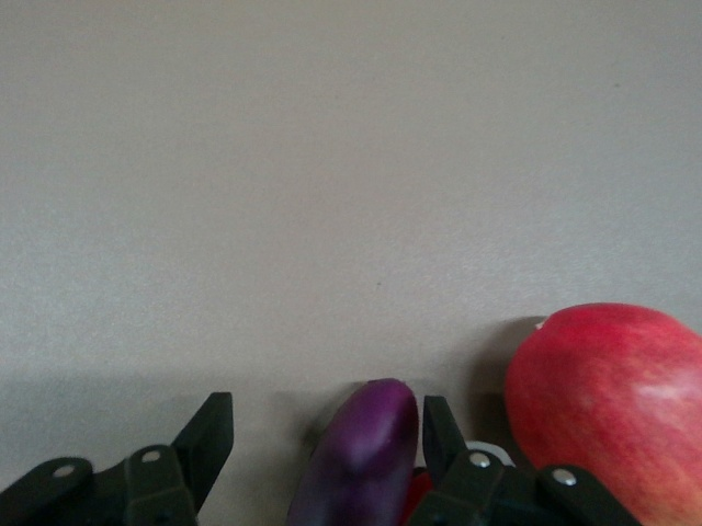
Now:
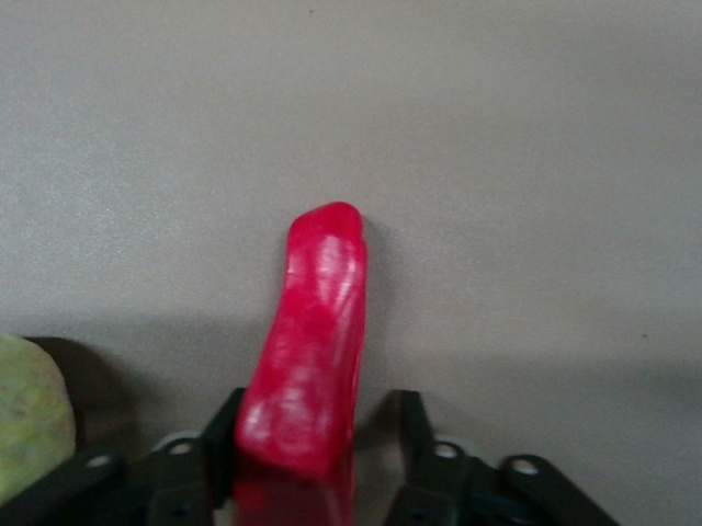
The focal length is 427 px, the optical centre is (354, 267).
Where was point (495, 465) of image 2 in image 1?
on the gripper
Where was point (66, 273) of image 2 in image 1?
out of view
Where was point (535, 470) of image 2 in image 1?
on the gripper
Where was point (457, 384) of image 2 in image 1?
out of view
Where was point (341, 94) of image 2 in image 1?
[417, 359]
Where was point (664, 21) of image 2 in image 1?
[667, 250]
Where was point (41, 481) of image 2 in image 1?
on the gripper
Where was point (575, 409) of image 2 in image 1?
out of view
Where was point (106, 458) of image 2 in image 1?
on the gripper
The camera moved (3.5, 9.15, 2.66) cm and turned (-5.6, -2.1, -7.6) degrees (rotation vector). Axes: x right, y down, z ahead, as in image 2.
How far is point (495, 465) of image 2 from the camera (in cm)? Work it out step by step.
In image 1: it moves with the camera, so can't triangulate
Depth by eye ≈ 15.3 cm
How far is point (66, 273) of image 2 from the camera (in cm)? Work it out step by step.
In image 1: out of view, so can't triangulate
Depth by eye ≈ 15.3 cm
